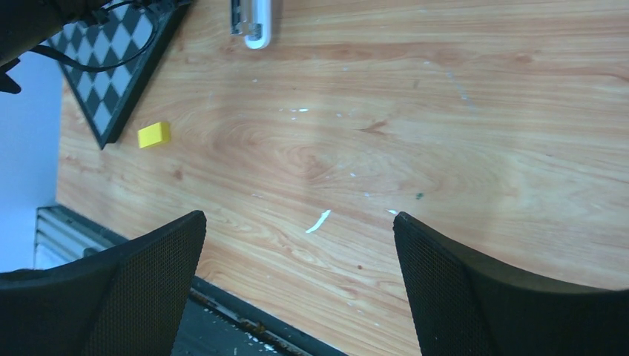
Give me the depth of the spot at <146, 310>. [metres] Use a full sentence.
The spot at <146, 310> is at a depth of 0.097 m.
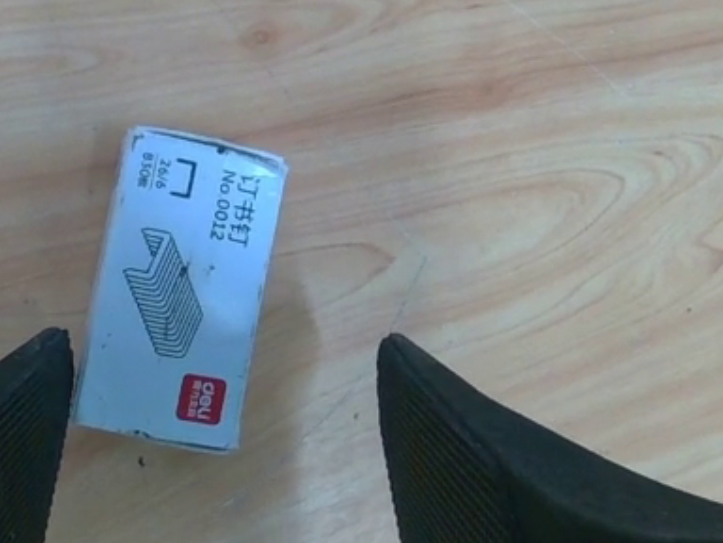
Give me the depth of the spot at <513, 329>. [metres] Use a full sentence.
The spot at <513, 329> is at a depth of 0.190 m.
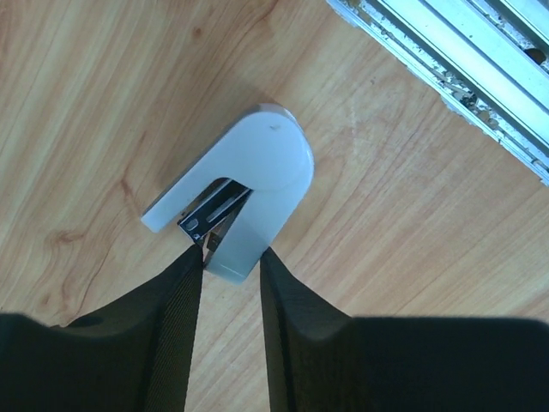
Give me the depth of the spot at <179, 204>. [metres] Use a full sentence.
The spot at <179, 204> is at a depth of 0.129 m.
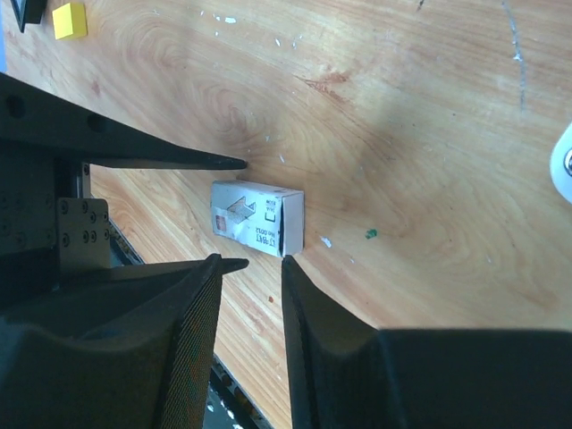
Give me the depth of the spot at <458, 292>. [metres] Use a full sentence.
The spot at <458, 292> is at a depth of 0.143 m.
